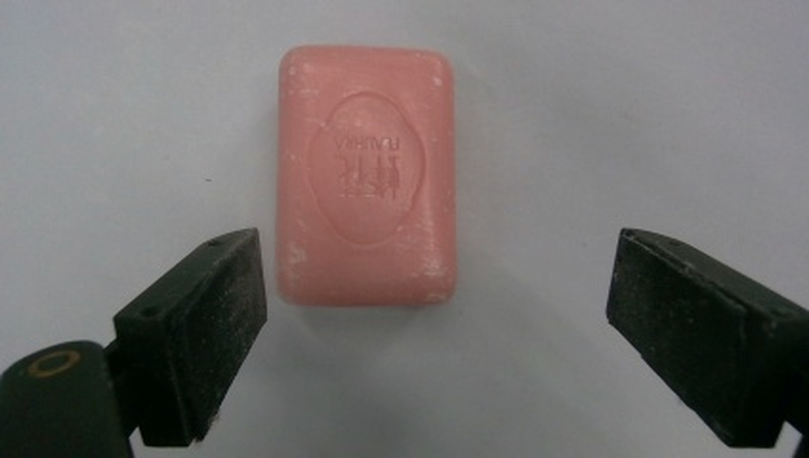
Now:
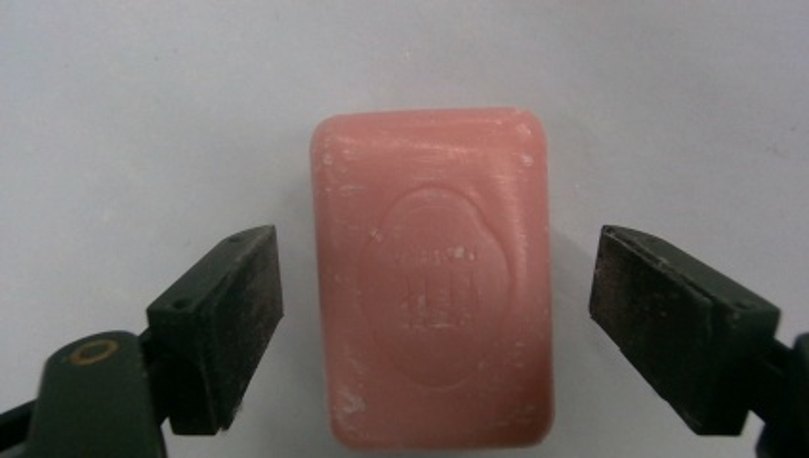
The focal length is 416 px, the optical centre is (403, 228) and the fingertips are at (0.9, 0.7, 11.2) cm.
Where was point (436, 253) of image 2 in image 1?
[368, 141]
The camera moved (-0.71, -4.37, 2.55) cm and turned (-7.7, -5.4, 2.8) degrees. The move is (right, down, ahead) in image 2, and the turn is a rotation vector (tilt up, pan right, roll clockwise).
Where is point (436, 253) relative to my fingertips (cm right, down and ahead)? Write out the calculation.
In image 1: (368, 141)
Lens distortion: small
Without the rotation = (368, 141) rotated by (7.7, 5.4, -2.8) degrees = (401, 82)
Disparity in y = 82 - 253 = -171 px
Pixels from centre = 82 - 228 = -146 px
Depth = (focal length × move down - pixels from centre × move ahead) / disparity = (416 × (-4.37) - (-146) × 2.55) / (-171) = (-1817.92 - (-372.3)) / (-171) = -1445.62 / (-171) = 8.5 cm
Right of the camera = (x - centre x) × depth / focal length = (436 - 403) × 8.5 / 416 = 0.7 cm
Down from the camera = (y - centre y) × depth / focal length = (253 - 228) × 8.5 / 416 = 0.5 cm
From the fingertips = (right, down, depth) - fingertips = (0.7, 0.5, 8.5) - (0.9, 0.7, 11.2) = (-0.2, -0.2, -2.7) cm
Would the fingertips close on that exact spot? maybe
